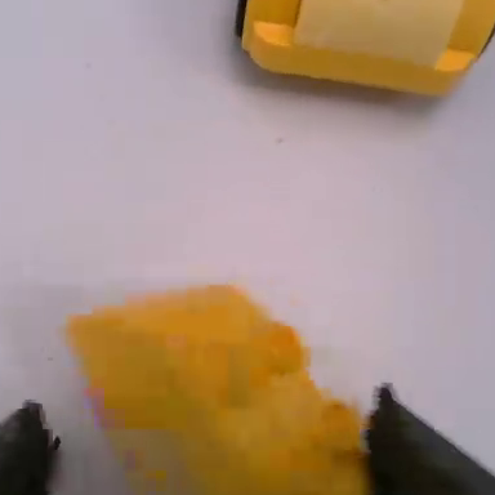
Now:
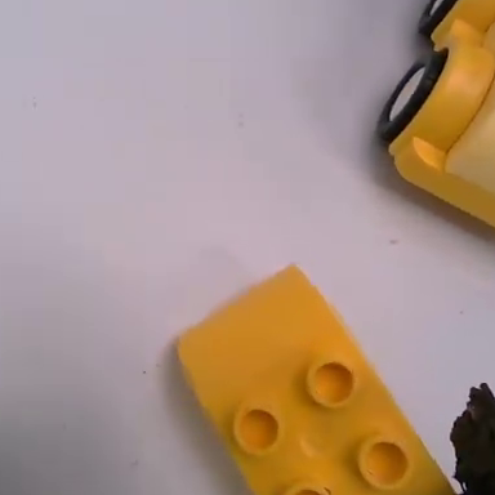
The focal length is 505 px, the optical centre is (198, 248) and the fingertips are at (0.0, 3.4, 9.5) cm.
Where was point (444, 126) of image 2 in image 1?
out of view
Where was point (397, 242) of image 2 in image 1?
[285, 138]
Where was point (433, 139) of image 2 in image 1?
[275, 17]
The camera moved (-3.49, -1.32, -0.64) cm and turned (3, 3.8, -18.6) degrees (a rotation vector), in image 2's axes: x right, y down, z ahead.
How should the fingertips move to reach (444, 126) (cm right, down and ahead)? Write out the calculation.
Same point in image 1: out of view, so can't triangulate
Depth ≈ 12.5 cm
Right of the camera = (x - centre x) * depth / focal length = (444 - 198) * 12.5 / 505 = 6.1 cm
Down from the camera = (y - centre y) * depth / focal length = (126 - 248) * 12.5 / 505 = -3.0 cm
From the fingertips = (right, down, depth) - fingertips = (6.1, -3.0, 12.5) - (0.0, 3.4, 9.5) = (6.1, -6.4, 3.0) cm
Would the fingertips close on that exact spot? no
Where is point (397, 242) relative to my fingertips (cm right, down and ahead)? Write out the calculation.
Same point in image 1: (285, 138)
Lens distortion: small
Without the rotation = (285, 138) rotated by (-3, -3.8, 18.6) degrees = (276, 193)
Shift in x = 276 - 397 = -121 px
Pixels from centre = 276 - 198 = 78 px
Depth = (focal length * move right - pixels from centre * move ahead) / shift = (505 * (-3.49) - 78 * (-0.64)) / (-121) = (-1762.45 - (-49.92)) / (-121) = -1712.53 / (-121) = 14.2 cm
Right of the camera = (x - centre x) * depth / focal length = (397 - 198) * 14.2 / 505 = 5.6 cm
Down from the camera = (y - centre y) * depth / focal length = (242 - 248) * 14.2 / 505 = -0.2 cm
From the fingertips = (right, down, depth) - fingertips = (5.6, -0.2, 14.2) - (0.0, 3.4, 9.5) = (5.6, -3.6, 4.7) cm
Would the fingertips close on that exact spot? no
